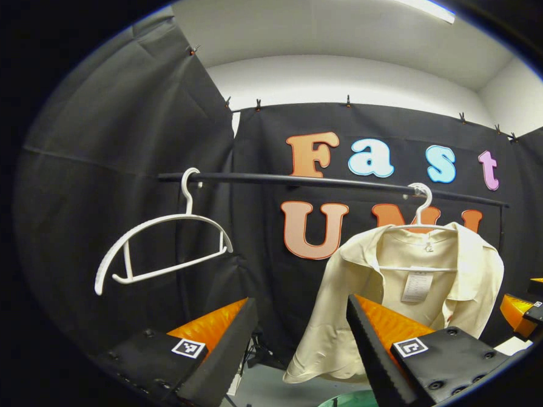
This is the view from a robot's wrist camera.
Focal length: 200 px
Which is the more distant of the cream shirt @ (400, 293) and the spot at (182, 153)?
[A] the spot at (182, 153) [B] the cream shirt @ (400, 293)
[A]
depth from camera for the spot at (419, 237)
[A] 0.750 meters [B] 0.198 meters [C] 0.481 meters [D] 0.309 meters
[D]
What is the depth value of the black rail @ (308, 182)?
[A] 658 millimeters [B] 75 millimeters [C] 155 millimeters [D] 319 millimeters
[D]
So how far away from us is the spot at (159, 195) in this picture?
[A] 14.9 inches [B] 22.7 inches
[B]
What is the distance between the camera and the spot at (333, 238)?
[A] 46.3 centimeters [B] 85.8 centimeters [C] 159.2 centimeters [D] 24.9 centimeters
[B]
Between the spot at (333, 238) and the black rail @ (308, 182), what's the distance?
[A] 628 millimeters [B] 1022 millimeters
[A]
